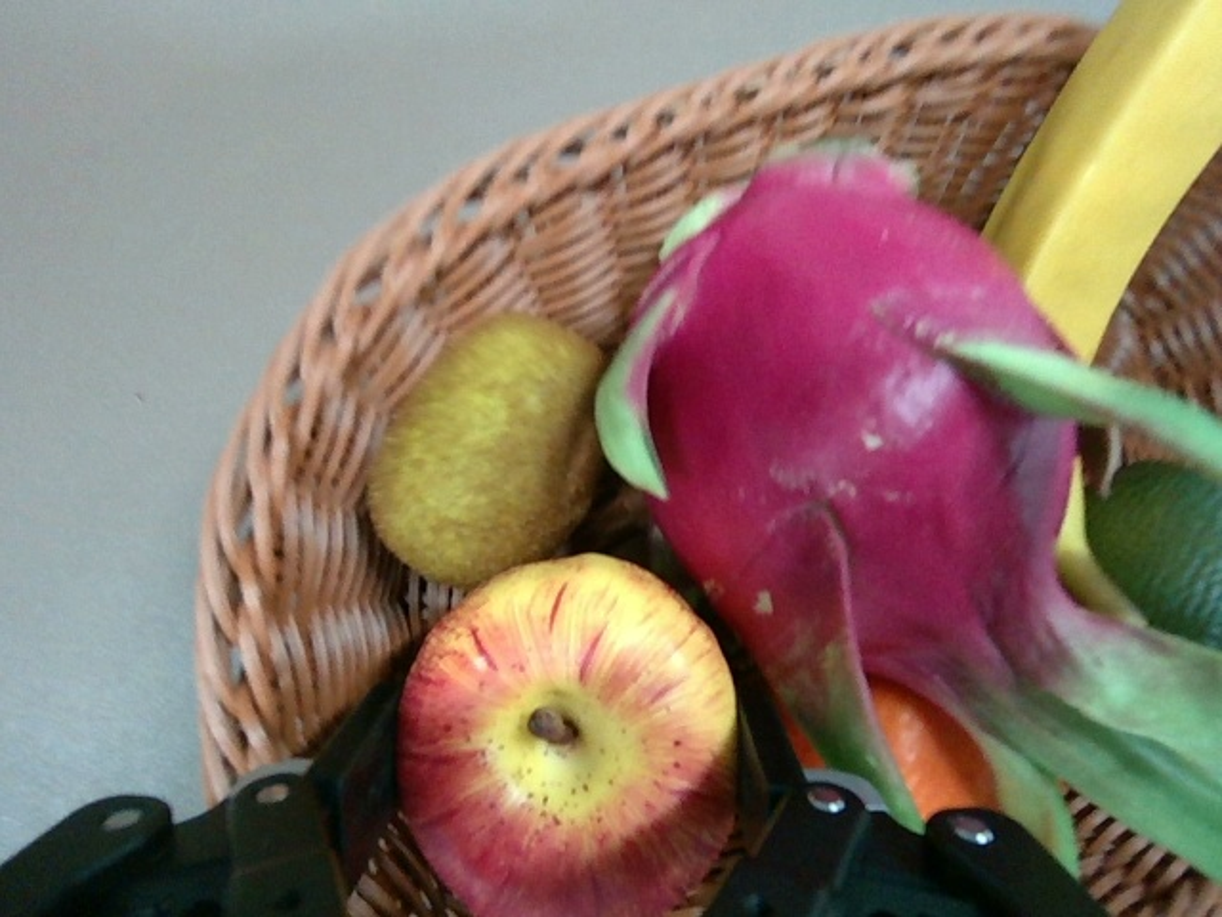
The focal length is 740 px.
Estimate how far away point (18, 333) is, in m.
0.208
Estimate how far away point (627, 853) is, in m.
0.133
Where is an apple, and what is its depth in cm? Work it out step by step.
Pixel: (568, 738)
Edge pixels: (400, 735), (734, 735)
Size in pixels = 734 - 400 = 334 px
Real size ≈ 6.3 cm
Distance = focal length · real size / size in pixels = 740 · 6.3 / 334 = 14.0 cm
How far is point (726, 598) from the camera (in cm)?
15.0
